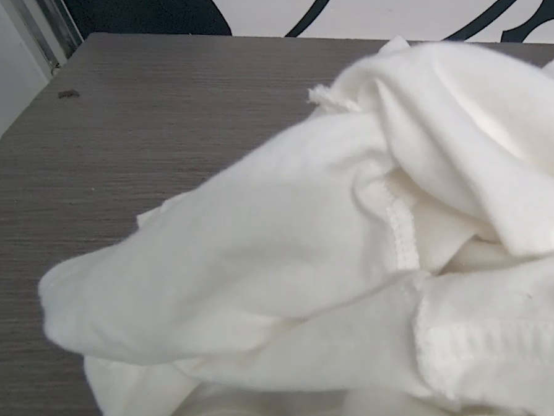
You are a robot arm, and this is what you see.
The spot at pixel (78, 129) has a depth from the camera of 14in.
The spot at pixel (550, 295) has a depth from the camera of 3in.
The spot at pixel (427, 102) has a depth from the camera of 4in.
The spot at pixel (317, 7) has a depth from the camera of 17in.
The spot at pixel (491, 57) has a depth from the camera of 4in.
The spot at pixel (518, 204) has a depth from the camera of 4in.
